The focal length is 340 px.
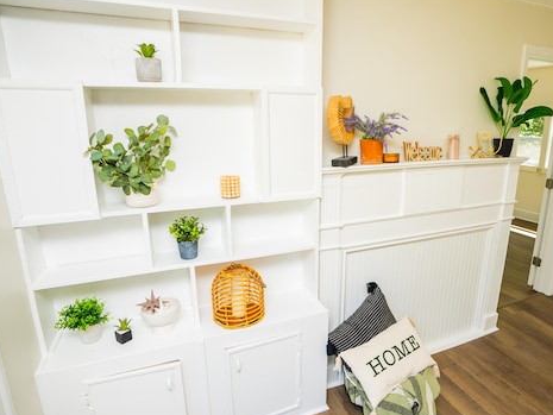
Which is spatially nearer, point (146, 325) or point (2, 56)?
point (2, 56)

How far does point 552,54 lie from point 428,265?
1.88 metres

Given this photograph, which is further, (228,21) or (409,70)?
(409,70)

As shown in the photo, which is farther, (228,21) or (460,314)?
(460,314)

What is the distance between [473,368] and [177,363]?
6.34 feet

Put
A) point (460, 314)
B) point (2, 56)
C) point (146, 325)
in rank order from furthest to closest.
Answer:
point (460, 314) → point (146, 325) → point (2, 56)

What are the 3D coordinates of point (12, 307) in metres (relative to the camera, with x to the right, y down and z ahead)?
(-0.92, 0.35, 1.34)

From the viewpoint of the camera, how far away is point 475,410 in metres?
1.87

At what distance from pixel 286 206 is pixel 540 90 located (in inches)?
206

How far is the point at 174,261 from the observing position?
5.46 ft

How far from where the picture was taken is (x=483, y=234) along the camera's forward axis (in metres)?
2.39

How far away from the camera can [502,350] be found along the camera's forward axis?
7.76 feet

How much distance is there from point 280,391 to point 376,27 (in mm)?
2052

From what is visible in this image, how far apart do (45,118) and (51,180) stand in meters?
0.23

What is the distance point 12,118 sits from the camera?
1332mm

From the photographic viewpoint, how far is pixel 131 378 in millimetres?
1564

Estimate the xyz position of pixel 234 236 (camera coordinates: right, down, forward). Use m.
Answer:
(-0.21, 0.15, 1.87)

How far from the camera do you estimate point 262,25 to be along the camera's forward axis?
1606 millimetres

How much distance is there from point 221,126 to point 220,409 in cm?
139

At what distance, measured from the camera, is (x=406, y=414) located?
1658 mm

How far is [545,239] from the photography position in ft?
9.94

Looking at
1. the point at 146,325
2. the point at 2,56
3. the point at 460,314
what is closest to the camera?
the point at 2,56

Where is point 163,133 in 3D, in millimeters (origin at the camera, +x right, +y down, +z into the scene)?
(-461, -307, 1499)
